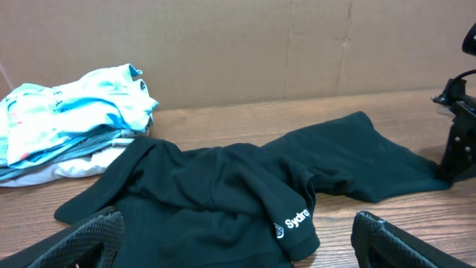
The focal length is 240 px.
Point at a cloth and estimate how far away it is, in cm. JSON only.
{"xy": [216, 204], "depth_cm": 29.7}
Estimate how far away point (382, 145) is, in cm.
39.9
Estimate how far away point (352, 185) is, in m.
0.33
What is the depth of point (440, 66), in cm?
65.0
